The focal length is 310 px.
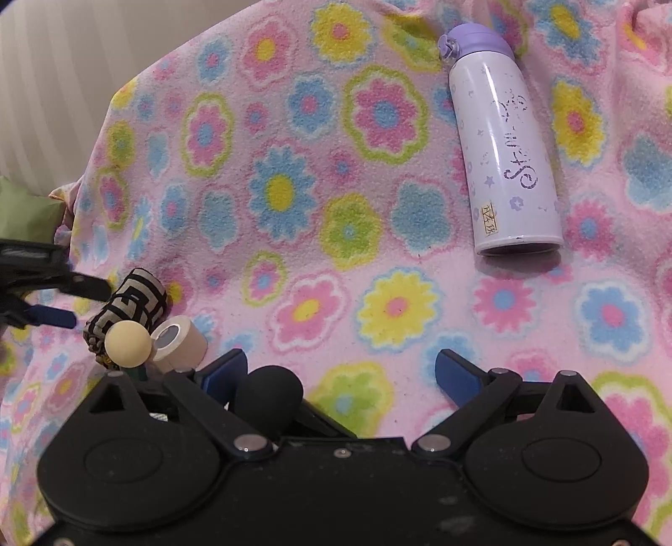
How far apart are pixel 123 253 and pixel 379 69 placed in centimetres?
34.3

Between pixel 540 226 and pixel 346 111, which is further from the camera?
pixel 346 111

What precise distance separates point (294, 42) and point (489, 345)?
278 millimetres

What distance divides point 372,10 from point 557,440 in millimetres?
311

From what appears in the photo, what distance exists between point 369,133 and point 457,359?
0.603ft

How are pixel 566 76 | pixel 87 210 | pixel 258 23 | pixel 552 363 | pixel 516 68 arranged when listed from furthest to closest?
pixel 87 210 > pixel 258 23 > pixel 516 68 > pixel 566 76 > pixel 552 363

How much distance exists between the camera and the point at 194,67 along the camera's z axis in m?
0.241

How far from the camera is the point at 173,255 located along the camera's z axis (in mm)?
288

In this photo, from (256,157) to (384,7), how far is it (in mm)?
185

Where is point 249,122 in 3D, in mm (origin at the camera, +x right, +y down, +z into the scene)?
(-84, -135, 244)

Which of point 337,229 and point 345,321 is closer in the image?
point 345,321

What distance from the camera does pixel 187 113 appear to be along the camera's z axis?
0.257 meters

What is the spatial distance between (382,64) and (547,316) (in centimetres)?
22.2

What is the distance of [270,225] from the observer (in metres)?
0.261

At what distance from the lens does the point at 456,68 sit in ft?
0.635

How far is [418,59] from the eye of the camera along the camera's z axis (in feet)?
0.699

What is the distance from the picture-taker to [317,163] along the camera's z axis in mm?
240

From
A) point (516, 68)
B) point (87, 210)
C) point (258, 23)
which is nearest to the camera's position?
point (516, 68)

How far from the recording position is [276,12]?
8.18 inches

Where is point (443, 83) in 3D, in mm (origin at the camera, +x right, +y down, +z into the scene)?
(83, -161, 218)

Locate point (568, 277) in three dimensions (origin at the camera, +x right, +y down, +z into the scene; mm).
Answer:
(141, 1, 161)

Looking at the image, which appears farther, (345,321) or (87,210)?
(87,210)

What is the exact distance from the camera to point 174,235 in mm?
284
